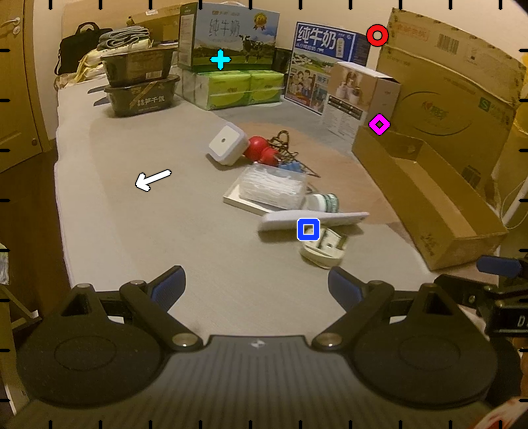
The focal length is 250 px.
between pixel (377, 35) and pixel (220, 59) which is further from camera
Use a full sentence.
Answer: Of pixel (377, 35) and pixel (220, 59), the camera is farther from pixel (377, 35).
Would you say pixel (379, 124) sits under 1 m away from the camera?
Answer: yes
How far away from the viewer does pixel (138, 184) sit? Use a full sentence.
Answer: The distance between the lens and pixel (138, 184) is 0.335 m.
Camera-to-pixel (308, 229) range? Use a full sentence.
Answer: Relative to the camera, pixel (308, 229) sits at a depth of 0.283 m.
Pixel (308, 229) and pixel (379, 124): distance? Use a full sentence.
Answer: The actual distance between pixel (308, 229) and pixel (379, 124) is close to 0.426 m.
